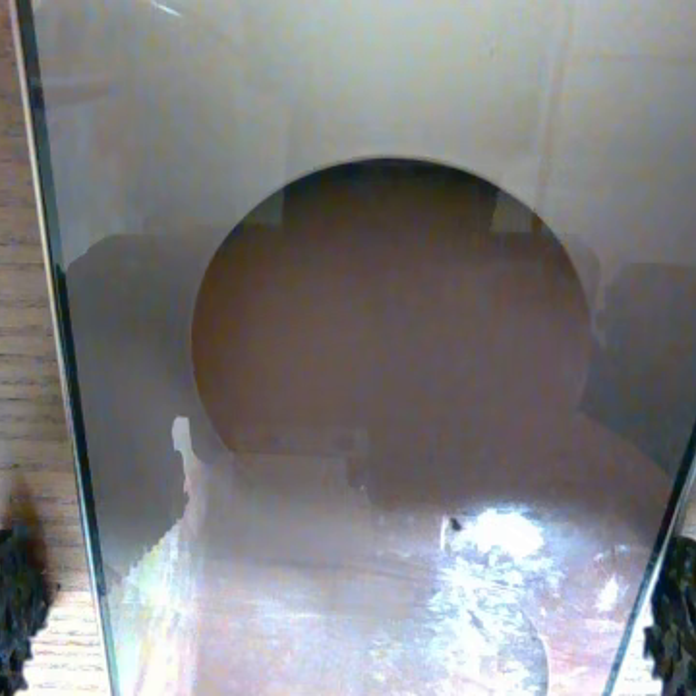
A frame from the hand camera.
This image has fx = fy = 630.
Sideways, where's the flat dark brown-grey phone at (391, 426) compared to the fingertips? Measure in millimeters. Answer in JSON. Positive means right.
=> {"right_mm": 5}
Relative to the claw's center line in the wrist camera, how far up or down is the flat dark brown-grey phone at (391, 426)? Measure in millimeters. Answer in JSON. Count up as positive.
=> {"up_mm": 27}
